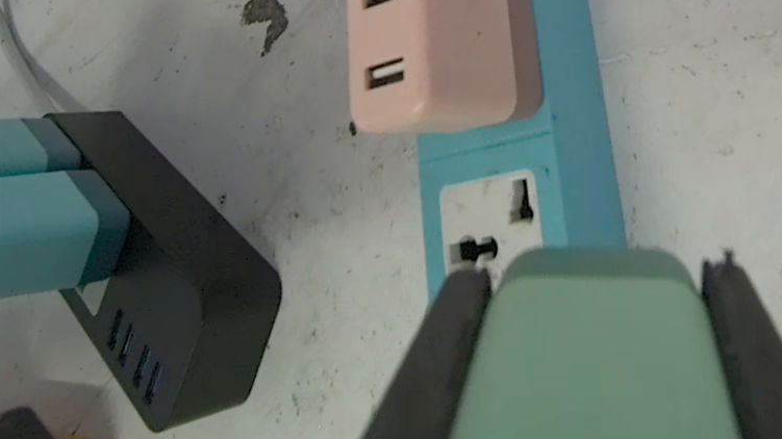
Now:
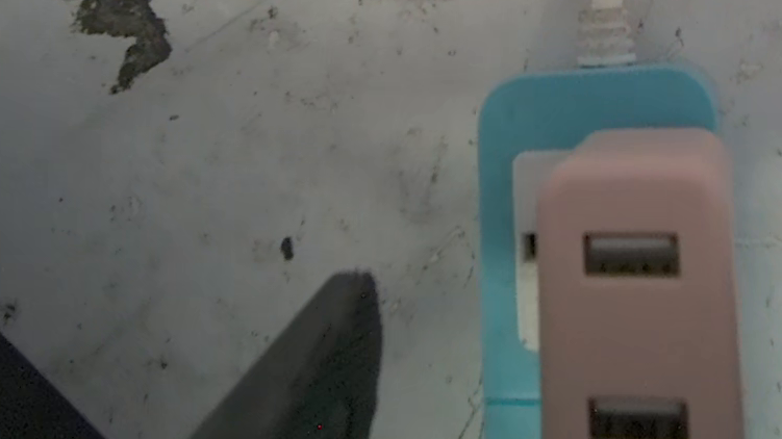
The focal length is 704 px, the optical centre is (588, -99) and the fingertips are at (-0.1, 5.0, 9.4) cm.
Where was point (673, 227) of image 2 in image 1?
out of view
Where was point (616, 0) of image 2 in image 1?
out of view
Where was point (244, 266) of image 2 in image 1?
[332, 145]
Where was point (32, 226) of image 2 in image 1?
[230, 146]
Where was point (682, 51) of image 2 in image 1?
out of view
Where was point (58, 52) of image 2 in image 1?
[235, 39]
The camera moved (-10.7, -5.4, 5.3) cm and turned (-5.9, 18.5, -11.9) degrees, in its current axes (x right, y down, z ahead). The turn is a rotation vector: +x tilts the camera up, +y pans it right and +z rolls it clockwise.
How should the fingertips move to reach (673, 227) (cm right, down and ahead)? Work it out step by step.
Match in image 1: out of view, so can't triangulate
Depth ≈ 9.0 cm
Right of the camera ≈ 1.1 cm
Down from the camera ≈ 3.9 cm
Offset = (right, down, depth) - fingertips = (1.1, 3.9, 9.0) - (-0.1, 5.0, 9.4) = (1.2, -1.1, -0.4) cm
Would the fingertips close on that exact spot? maybe
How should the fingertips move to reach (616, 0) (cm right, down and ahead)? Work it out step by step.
Match in image 1: out of view, so can't triangulate
Depth ≈ 16.5 cm
Right of the camera = (x - centre x) · depth / focal length = (616 - 588) · 16.5 / 704 = 0.7 cm
Down from the camera = (y - centre y) · depth / focal length = (0 - (-99)) · 16.5 / 704 = 2.3 cm
Offset = (right, down, depth) - fingertips = (0.7, 2.3, 16.5) - (-0.1, 5.0, 9.4) = (0.8, -2.7, 7.1) cm
Would the fingertips close on that exact spot? no
